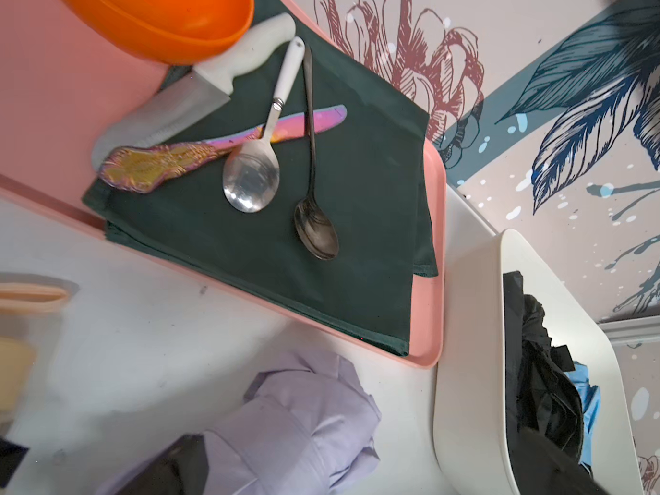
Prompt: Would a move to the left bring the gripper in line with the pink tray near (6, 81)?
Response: Yes.

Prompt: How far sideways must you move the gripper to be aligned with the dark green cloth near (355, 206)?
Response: From here, 5 mm to the left.

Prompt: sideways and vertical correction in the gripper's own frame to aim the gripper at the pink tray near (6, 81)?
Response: Shift 174 mm to the left and 91 mm up.

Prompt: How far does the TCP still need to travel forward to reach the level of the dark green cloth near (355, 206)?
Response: Around 224 mm to go.

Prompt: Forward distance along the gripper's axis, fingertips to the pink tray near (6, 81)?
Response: The pink tray near (6, 81) is 117 mm ahead.

